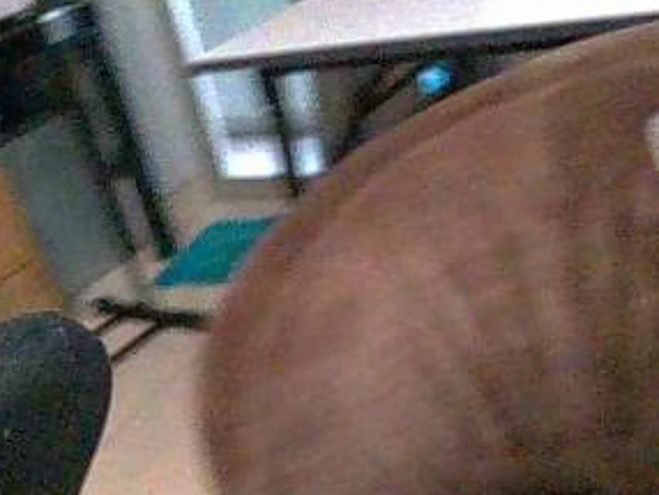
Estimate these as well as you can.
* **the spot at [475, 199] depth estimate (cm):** 75.0
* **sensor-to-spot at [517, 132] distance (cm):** 75.8
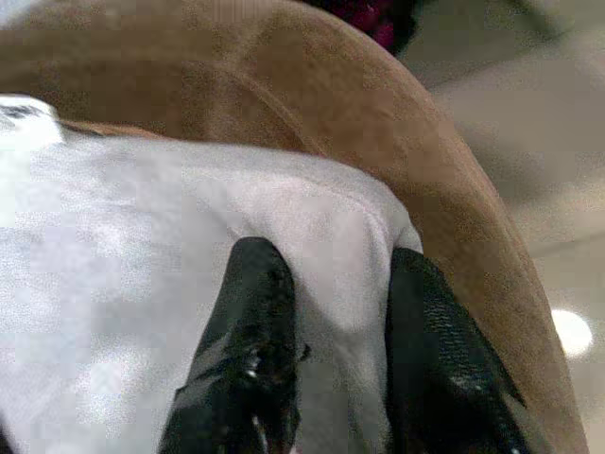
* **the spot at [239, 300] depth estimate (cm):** 7.0
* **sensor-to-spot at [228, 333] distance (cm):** 6.4
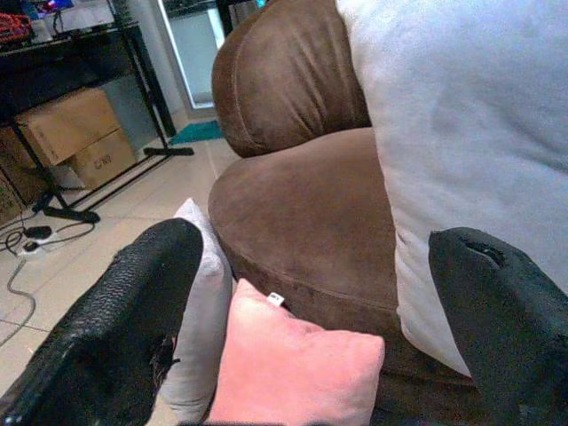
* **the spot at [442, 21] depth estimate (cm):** 23.4
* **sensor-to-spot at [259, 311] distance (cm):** 54.5
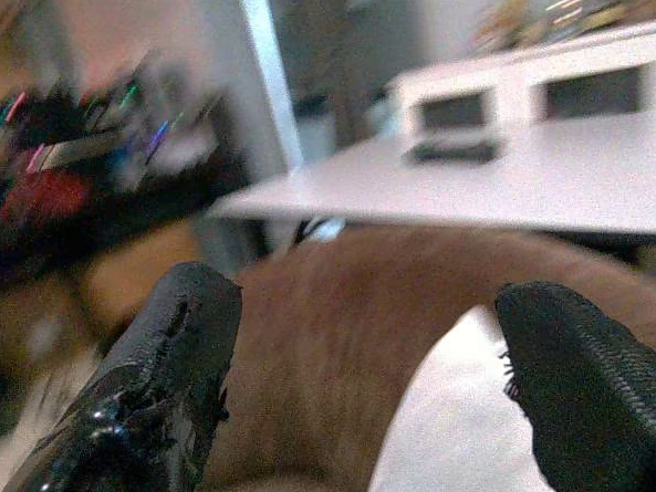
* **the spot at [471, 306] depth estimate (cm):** 48.0
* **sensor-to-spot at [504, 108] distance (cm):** 114.5
